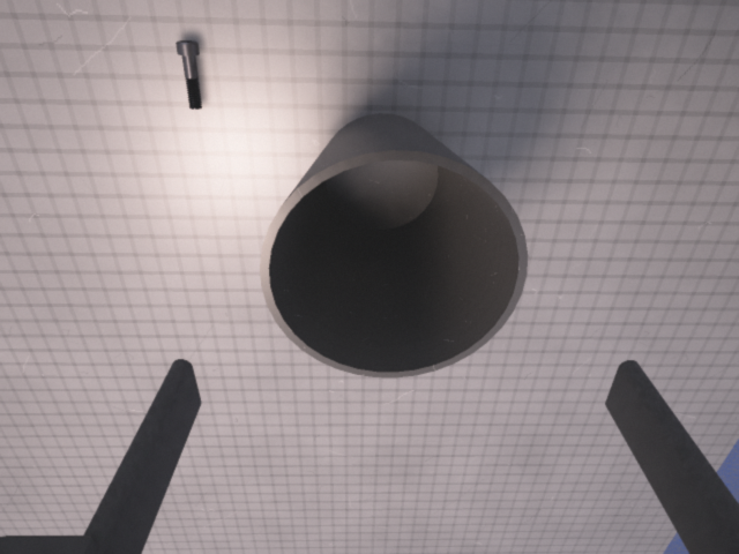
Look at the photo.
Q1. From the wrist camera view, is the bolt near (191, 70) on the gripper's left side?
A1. yes

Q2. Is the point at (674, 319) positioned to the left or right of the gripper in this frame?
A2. Measured against the claw, the point at (674, 319) lies right.

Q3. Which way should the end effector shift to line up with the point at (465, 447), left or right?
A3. Compared with the jaws, the point at (465, 447) is off to the right.

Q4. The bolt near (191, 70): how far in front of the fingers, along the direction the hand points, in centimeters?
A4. Counting only the direction the gripper points, the bolt near (191, 70) is ahead of the jaw tips by 14.1 centimeters.

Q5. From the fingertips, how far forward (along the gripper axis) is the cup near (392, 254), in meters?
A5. In the gripper's forward direction, the gap from the tips to the cup near (392, 254) measures 0.126 meters.

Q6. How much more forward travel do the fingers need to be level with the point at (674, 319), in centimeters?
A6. Along the gripper's pointing direction, the point at (674, 319) lies ahead of the fingertips by 15.7 centimeters.

